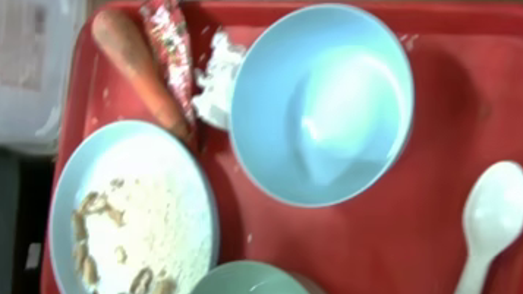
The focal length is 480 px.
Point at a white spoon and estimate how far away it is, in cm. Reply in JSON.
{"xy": [497, 206], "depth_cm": 26.5}
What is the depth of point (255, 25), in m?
0.35
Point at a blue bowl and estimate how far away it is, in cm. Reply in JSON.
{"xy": [324, 84], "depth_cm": 32.4}
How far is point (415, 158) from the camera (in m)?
0.30
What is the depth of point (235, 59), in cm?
33.0
